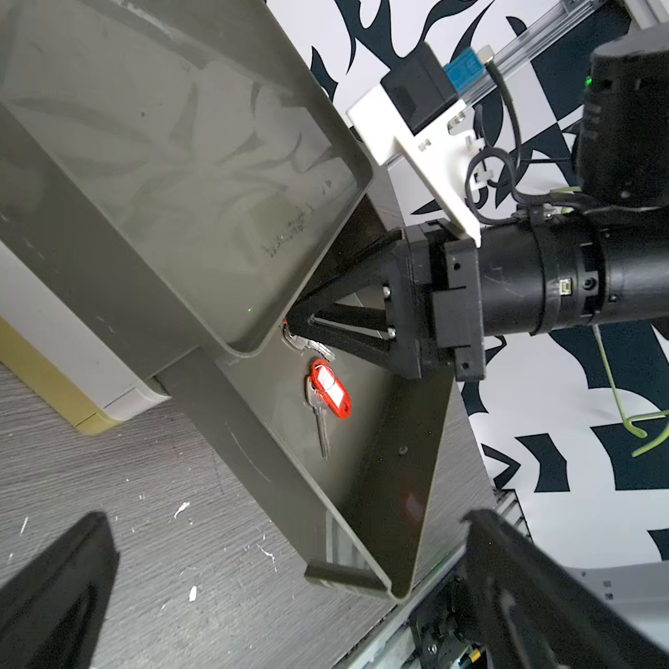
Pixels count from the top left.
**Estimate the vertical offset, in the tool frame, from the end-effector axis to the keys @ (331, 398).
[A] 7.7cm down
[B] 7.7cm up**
A

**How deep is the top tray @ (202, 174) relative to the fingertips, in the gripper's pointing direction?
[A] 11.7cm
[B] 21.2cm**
A

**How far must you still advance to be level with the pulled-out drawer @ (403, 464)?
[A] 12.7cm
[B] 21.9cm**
A

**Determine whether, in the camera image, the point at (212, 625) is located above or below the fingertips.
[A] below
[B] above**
A

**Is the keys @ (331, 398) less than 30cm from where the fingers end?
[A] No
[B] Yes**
B

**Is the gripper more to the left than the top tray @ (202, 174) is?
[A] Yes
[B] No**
B

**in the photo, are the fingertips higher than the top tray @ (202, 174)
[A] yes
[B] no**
B

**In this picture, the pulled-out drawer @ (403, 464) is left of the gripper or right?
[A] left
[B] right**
B

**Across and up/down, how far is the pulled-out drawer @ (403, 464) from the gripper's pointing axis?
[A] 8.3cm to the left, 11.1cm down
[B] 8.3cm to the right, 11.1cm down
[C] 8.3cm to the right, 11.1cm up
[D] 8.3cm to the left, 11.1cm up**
B

